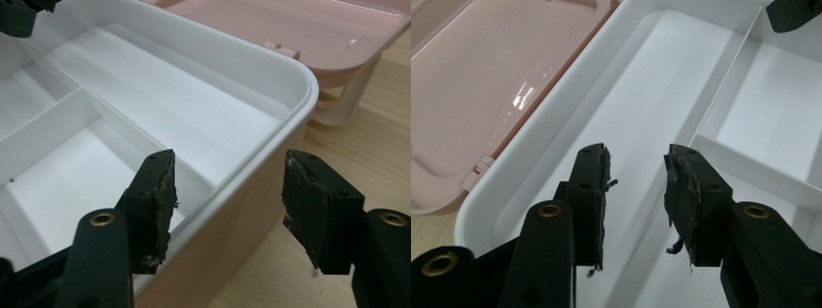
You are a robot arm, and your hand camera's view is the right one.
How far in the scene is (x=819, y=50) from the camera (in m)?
0.180

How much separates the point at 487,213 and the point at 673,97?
0.128m

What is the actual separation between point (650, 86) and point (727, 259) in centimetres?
13.2

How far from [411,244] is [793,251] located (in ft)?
0.977

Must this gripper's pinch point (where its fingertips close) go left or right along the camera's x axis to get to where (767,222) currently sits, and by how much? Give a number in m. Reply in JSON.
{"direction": "right", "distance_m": 0.027}

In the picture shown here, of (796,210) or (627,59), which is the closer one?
(796,210)

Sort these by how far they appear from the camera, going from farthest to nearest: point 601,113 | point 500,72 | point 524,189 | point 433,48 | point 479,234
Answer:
point 433,48, point 500,72, point 601,113, point 524,189, point 479,234

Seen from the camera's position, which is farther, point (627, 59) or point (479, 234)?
point (627, 59)

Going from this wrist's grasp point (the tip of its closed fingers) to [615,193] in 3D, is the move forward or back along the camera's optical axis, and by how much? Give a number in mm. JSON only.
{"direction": "forward", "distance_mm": 42}

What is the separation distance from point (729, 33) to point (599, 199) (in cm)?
17.6

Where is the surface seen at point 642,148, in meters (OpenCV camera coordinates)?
(0.016, -0.003, 0.166)

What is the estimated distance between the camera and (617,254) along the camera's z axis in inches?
5.56

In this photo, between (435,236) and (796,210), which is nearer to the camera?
(796,210)

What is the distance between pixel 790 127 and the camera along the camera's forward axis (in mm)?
168

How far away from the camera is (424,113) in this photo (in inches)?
7.79

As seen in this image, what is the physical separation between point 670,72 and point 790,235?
145mm

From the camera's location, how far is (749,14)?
0.183m

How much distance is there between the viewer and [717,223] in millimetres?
74

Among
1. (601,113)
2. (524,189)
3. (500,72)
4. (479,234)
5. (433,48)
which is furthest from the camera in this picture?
(433,48)

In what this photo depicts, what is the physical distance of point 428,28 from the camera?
232 millimetres

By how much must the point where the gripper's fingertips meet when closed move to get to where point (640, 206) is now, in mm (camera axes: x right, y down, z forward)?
(4, 21, 38)

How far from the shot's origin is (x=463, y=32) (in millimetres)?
234

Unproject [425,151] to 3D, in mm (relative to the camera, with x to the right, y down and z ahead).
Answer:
(-126, -1, 182)

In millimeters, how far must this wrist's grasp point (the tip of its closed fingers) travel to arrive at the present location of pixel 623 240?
49

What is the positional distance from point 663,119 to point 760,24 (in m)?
0.093

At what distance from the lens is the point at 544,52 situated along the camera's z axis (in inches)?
8.14

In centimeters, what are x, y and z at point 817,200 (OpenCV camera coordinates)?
(9.9, 2.3, 13.7)
